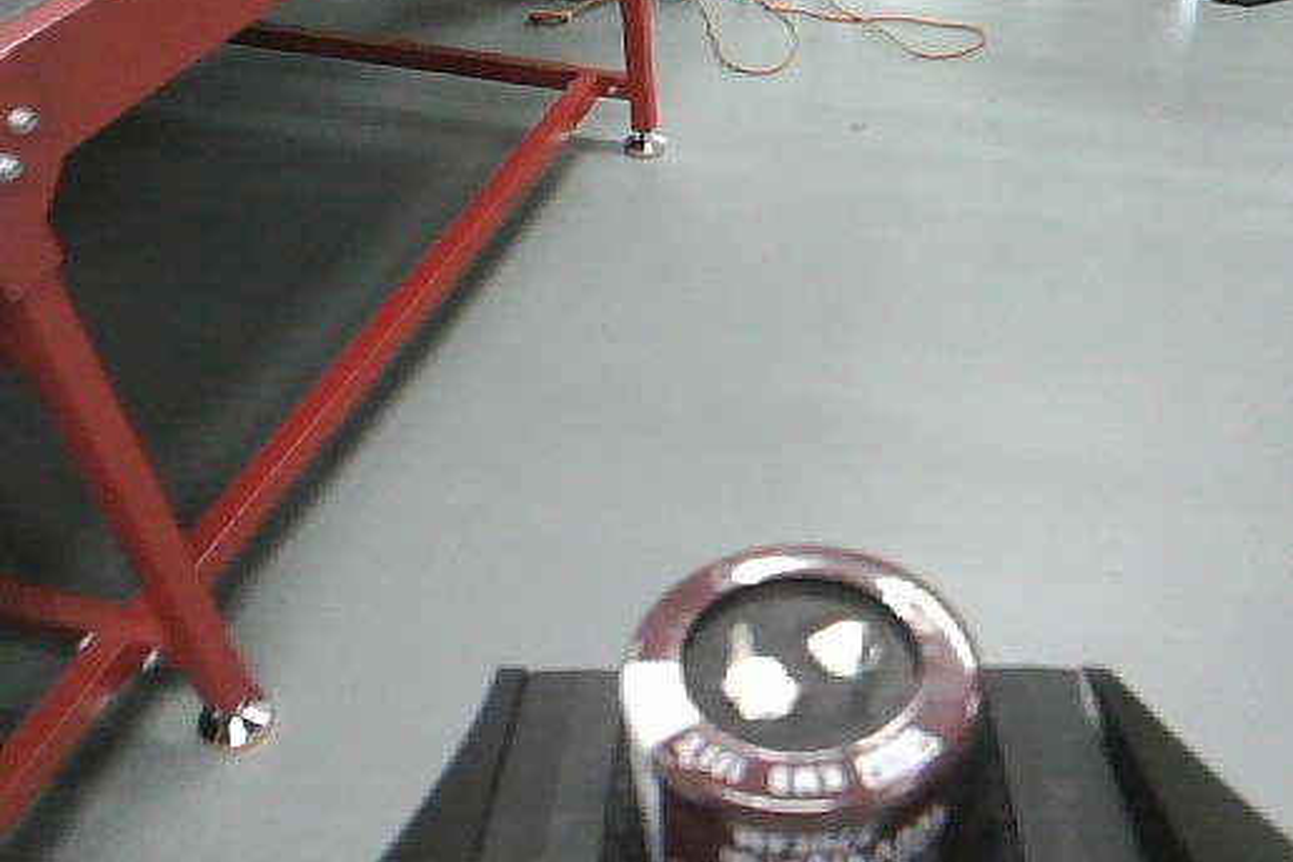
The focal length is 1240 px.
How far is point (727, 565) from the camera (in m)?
0.13
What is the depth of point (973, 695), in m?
0.12
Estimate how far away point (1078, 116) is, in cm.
239.3
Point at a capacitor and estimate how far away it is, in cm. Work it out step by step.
Pixel: (798, 687)
Endpoints: (642, 805), (960, 805)
Apparent span = 960 - 642 = 318 px
Actual span ≈ 2.9 cm
Distance from the camera = focal length · actual span / apparent span = 1240 · 2.9 / 318 = 11.3 cm
